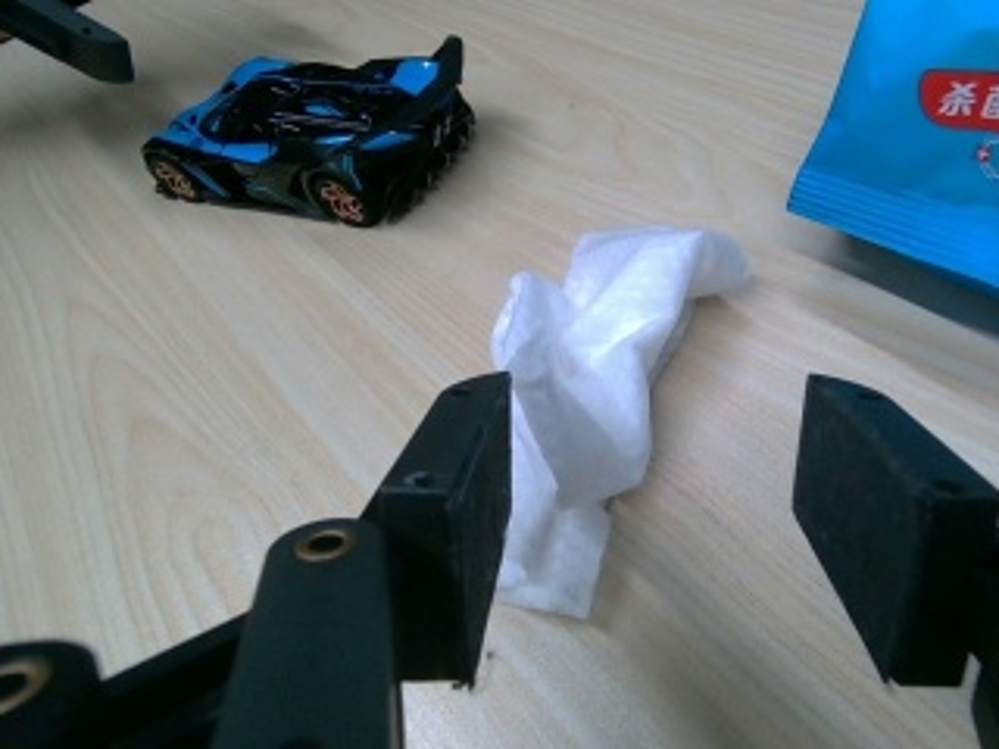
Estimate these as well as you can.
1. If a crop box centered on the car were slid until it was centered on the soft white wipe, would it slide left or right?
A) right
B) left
A) right
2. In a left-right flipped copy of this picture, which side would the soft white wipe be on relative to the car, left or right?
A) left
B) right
A) left
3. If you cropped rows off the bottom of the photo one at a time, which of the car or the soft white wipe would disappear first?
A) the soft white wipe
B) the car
A) the soft white wipe
